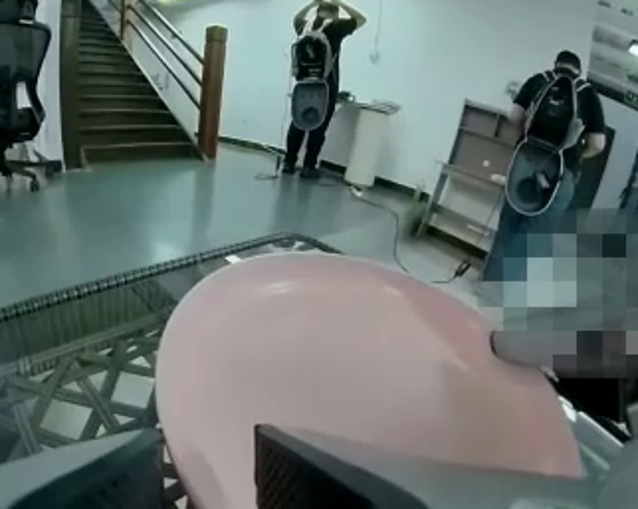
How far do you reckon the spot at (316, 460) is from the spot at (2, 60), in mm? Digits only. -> 2040
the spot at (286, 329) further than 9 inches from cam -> nope
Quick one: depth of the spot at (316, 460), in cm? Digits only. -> 7.1
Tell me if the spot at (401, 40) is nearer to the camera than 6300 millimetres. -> yep
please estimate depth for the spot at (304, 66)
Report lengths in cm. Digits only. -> 236.0
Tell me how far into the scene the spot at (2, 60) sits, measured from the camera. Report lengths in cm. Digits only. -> 82.8
